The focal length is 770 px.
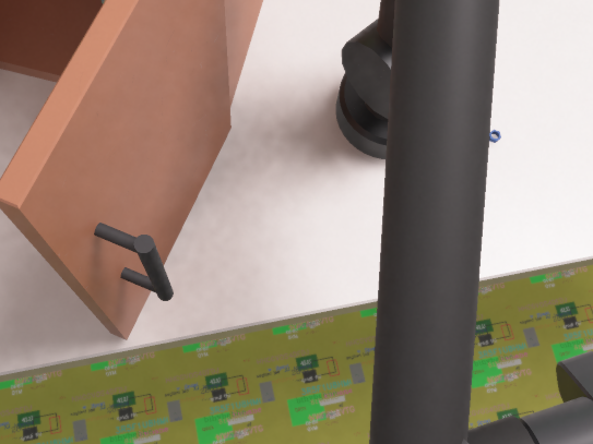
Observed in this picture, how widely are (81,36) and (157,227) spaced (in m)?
0.223

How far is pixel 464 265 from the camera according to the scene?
397 mm

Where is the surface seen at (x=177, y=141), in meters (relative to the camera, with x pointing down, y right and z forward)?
(-0.054, -0.080, 0.516)

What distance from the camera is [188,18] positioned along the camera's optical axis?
17.21 inches

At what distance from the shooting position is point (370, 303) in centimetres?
63.1

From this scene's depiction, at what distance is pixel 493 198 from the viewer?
0.660 m

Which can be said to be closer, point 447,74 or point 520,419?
point 447,74

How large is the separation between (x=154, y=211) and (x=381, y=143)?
20.7cm

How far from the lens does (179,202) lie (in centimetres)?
58.9

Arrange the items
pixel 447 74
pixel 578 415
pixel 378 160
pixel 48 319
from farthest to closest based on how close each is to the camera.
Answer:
pixel 378 160, pixel 48 319, pixel 578 415, pixel 447 74

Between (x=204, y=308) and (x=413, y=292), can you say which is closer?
(x=413, y=292)

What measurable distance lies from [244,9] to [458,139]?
29.1 centimetres

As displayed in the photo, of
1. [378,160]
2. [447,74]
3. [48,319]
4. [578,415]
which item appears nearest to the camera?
[447,74]

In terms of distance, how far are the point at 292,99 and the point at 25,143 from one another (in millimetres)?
376

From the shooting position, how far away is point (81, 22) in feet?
2.225

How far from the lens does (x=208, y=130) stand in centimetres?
58.7

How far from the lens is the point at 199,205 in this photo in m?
0.643

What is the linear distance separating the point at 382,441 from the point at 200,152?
27.4 centimetres

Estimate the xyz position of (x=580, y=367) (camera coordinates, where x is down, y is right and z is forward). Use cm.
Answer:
(8.7, 17.1, 46.6)

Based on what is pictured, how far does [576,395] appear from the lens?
464 millimetres

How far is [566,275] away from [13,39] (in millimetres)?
1228

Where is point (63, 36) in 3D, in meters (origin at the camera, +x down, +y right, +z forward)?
(-0.163, -0.204, 0.672)
